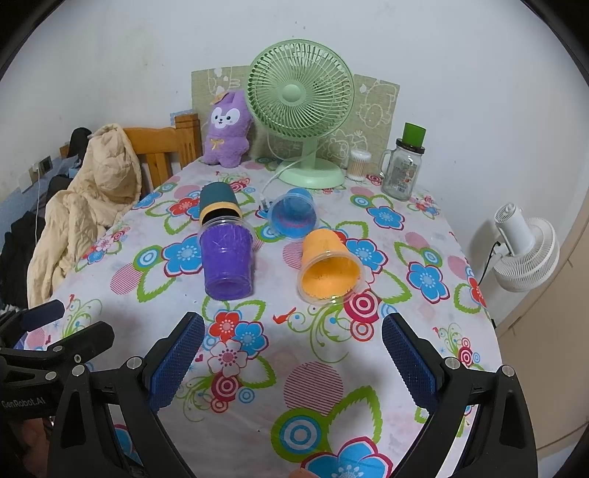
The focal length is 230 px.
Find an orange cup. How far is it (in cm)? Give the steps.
Location: (330, 274)
Opposite edges: (327, 303), (337, 235)
Size in pixels = √((337 − 327)² + (303 − 235)²) = 69 px
Actual size ≈ 8.5 cm
Depth = focal length × actual size ÷ size in pixels = 230 × 8.5 ÷ 69 = 28.3 cm
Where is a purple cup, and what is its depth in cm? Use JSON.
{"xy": [225, 239], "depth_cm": 24.8}
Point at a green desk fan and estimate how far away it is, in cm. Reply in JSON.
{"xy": [299, 92], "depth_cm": 32.8}
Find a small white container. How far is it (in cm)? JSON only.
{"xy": [359, 161], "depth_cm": 52.5}
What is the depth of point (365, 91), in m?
0.46
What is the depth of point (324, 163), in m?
0.57
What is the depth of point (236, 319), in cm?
24.6
